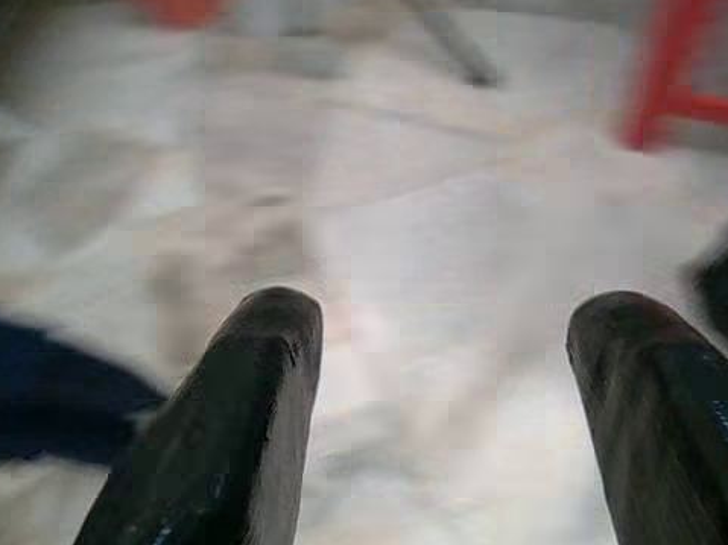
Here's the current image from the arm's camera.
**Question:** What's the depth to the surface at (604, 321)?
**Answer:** about 8.9 cm

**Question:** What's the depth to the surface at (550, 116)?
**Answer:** about 97.5 cm

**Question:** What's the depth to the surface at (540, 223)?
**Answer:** about 92.4 cm

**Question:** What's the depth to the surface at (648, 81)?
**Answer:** about 82.4 cm

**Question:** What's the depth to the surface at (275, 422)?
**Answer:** about 6.7 cm

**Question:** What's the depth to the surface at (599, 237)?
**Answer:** about 89.3 cm

